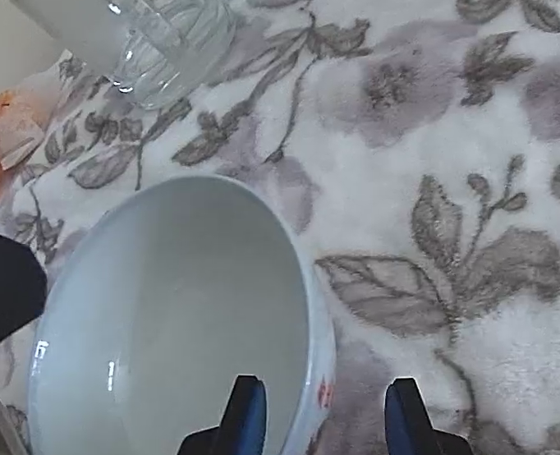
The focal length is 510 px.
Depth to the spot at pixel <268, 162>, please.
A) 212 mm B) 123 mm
A
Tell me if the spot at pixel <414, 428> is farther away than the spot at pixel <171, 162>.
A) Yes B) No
B
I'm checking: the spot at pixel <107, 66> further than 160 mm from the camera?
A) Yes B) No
A
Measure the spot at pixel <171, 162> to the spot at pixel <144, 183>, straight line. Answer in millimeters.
19 mm
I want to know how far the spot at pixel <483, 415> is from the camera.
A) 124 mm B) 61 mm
A
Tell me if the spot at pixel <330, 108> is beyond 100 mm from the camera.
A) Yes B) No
A
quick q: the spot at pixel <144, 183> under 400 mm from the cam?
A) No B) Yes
B
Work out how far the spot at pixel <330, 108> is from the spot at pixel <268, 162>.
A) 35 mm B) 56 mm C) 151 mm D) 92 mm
A
